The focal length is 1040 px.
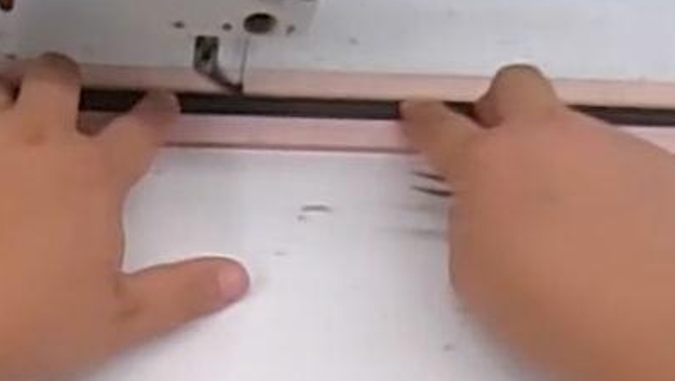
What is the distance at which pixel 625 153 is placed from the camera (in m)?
0.399

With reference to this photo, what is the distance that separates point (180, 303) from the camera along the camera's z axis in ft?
1.279

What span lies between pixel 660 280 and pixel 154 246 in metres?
0.187

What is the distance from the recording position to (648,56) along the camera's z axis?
1.730 feet

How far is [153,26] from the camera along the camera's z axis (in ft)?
1.241

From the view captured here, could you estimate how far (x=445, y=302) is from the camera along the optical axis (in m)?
0.430

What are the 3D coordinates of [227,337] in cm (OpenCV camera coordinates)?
(-4.4, 5.8, 40.9)

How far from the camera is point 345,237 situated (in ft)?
1.449

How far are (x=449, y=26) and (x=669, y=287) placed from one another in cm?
19.7

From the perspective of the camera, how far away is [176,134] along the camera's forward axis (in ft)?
1.466

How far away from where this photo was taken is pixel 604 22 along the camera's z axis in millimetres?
534

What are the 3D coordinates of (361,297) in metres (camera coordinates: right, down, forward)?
(0.009, 0.043, 0.427)

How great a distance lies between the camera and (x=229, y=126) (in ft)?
1.505

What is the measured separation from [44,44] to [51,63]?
83 mm

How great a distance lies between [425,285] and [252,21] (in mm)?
130

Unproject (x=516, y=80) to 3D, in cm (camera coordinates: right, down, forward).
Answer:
(7.2, -4.5, 43.7)
